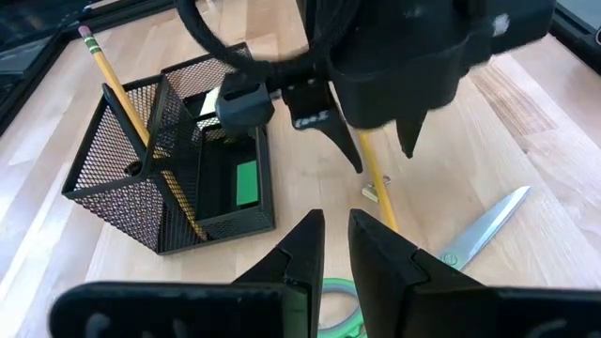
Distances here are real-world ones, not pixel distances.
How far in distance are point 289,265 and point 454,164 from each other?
0.712 ft

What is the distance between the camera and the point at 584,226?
0.635ft

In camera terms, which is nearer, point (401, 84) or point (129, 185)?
point (401, 84)

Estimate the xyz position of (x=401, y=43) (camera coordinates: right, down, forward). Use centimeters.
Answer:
(3.6, -4.7, 11.1)

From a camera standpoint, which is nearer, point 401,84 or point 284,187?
point 401,84

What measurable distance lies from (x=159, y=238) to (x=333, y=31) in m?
0.209

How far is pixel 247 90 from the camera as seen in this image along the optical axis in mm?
172

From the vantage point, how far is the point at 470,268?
195 millimetres

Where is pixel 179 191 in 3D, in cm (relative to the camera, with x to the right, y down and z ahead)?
(-8.9, 1.3, 21.8)

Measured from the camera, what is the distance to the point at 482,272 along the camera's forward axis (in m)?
0.191

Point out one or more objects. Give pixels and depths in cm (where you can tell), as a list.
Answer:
- small green block [246, 183]: 26.6 cm
- green-handled scissors [484, 230]: 20.2 cm
- upright pencil [114, 85]: 22.6 cm
- black mesh organizer [189, 160]

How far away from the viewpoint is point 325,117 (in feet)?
0.597

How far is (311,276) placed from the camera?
0.204 ft

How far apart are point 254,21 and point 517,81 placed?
0.371 m

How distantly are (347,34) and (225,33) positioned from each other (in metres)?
0.411

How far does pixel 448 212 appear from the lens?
0.721 feet

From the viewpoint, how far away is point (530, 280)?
183 mm

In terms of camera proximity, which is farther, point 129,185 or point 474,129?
point 474,129
